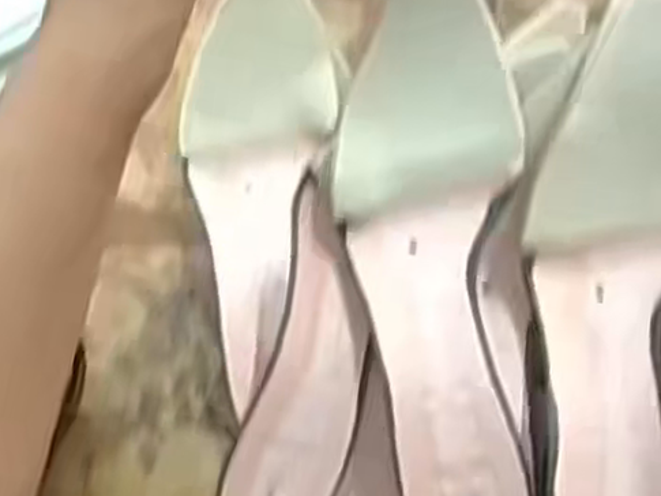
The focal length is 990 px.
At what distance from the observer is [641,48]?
0.355 metres

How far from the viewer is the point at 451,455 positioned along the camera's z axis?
0.380 metres

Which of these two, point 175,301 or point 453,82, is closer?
point 453,82

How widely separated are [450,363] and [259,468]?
84 mm

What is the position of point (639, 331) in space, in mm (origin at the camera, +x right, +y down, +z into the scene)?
(119, 32, 378)

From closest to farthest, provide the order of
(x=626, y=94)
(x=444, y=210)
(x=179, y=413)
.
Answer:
(x=626, y=94)
(x=444, y=210)
(x=179, y=413)

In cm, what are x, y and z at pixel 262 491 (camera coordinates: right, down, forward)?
(-2.7, 9.6, 39.1)

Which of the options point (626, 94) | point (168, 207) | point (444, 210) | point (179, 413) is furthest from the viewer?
point (168, 207)

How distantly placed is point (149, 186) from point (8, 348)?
0.824 ft

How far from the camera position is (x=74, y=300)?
277 millimetres

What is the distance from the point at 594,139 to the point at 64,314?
0.207 meters

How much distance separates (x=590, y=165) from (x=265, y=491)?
0.179 meters

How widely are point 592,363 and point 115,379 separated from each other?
21.5cm

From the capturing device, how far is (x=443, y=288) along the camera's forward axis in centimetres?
39.0

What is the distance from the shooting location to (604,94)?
1.196 feet

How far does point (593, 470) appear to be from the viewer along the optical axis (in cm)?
36.3

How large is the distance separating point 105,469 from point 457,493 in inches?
6.25

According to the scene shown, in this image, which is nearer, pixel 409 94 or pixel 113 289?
pixel 409 94

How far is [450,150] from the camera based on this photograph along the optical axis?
1.274ft

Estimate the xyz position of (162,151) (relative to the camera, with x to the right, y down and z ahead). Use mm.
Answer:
(-86, -49, 514)

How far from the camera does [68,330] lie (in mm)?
276

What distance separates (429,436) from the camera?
1.249ft

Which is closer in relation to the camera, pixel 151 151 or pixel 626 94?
pixel 626 94
